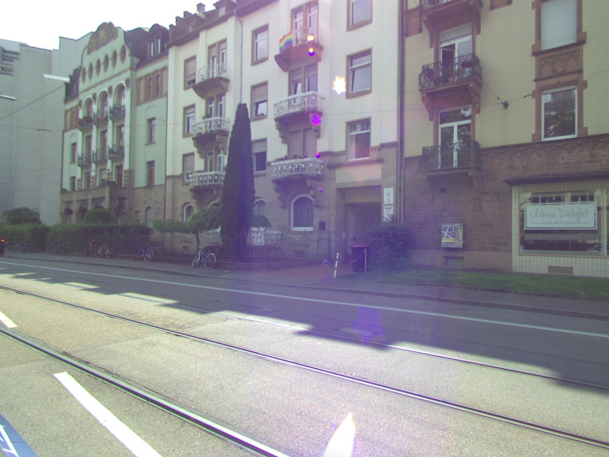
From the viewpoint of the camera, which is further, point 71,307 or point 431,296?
point 431,296

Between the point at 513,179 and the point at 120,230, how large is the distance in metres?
24.9

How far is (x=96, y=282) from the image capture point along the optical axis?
529 inches

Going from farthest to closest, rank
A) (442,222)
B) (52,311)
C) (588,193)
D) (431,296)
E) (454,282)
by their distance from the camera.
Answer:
(442,222) → (588,193) → (454,282) → (431,296) → (52,311)

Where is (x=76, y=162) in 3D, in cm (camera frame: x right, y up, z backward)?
(-2327, 654, -4216)

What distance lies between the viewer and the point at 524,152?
618 inches

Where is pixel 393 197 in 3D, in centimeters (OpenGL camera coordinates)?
(424, 143, -1914)

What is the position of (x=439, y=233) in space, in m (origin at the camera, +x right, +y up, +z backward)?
(6.03, -0.21, -17.85)

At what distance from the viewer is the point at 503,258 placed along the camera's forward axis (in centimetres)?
1611

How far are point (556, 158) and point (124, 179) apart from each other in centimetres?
3175

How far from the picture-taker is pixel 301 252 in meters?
22.4

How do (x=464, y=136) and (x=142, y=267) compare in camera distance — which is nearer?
(x=142, y=267)

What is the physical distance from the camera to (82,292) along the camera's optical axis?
1071cm

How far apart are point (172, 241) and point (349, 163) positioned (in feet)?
53.9

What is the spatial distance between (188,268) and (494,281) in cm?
1278

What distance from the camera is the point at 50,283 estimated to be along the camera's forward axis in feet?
41.1

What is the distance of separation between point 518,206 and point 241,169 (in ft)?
38.8

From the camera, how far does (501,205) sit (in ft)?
53.3

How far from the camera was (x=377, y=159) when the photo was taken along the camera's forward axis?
65.5 ft

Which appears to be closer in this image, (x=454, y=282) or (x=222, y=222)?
(x=454, y=282)

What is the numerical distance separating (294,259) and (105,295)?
1343cm

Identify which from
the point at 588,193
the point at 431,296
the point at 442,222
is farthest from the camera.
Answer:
the point at 442,222

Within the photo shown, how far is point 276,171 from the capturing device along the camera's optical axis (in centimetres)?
2308
